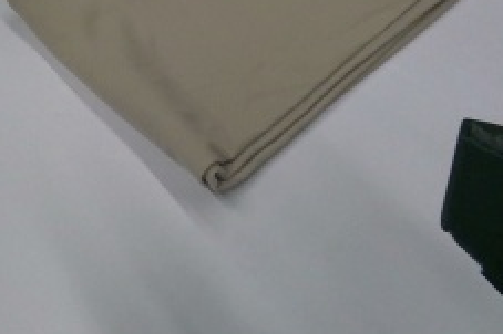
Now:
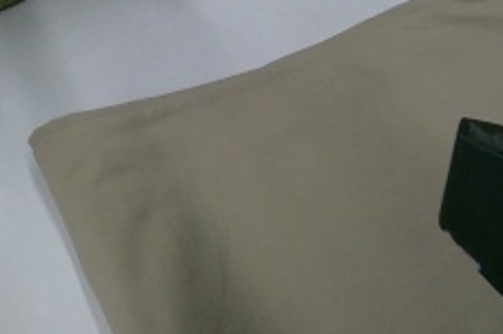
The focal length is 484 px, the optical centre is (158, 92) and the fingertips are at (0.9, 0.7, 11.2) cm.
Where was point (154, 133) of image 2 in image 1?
out of view
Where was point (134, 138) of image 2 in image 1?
out of view
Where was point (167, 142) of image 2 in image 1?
out of view
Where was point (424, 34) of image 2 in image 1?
out of view
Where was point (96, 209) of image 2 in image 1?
[61, 15]
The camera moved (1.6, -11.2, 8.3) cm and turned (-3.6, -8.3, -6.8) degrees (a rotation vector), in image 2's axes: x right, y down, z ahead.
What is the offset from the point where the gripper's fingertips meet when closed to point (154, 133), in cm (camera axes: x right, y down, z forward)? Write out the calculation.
Same point in image 1: out of view, so can't triangulate
Estimated depth: about 21.8 cm
Right of the camera = (x - centre x) * depth / focal length = (154 - 158) * 21.8 / 484 = -0.2 cm
Down from the camera = (y - centre y) * depth / focal length = (133 - 92) * 21.8 / 484 = 1.8 cm
From the fingertips = (right, down, depth) - fingertips = (-0.2, 1.8, 21.8) - (0.9, 0.7, 11.2) = (-1.1, 1.1, 10.6) cm
Between the fingers? no
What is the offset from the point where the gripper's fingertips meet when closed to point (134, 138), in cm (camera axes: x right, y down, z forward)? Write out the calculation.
Same point in image 1: out of view, so can't triangulate
Estimated depth: about 21.4 cm
Right of the camera = (x - centre x) * depth / focal length = (134 - 158) * 21.4 / 484 = -1.1 cm
Down from the camera = (y - centre y) * depth / focal length = (138 - 92) * 21.4 / 484 = 2.0 cm
From the fingertips = (right, down, depth) - fingertips = (-1.1, 2.0, 21.4) - (0.9, 0.7, 11.2) = (-2.0, 1.3, 10.2) cm
Between the fingers? no
